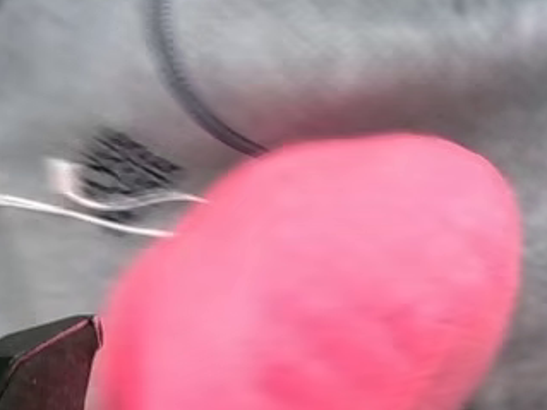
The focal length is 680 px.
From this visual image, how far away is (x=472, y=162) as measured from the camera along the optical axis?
0.117m

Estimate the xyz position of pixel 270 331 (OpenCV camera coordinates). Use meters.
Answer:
(0.000, 0.019, 0.098)

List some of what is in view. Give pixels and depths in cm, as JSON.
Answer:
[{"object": "pink plush puff", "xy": [311, 335], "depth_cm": 9.6}]

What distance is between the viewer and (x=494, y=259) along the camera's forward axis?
10.6cm

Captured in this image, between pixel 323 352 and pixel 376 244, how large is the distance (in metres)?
0.021

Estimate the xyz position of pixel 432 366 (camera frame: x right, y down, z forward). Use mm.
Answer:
(25, 25, 103)

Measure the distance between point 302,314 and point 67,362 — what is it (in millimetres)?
34

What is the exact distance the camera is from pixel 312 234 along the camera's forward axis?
0.360 ft

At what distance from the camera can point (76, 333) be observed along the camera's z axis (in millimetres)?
94

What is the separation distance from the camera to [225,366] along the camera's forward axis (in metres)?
0.099

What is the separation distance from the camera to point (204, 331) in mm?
103

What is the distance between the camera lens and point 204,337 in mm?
103

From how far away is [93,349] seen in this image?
0.093 m
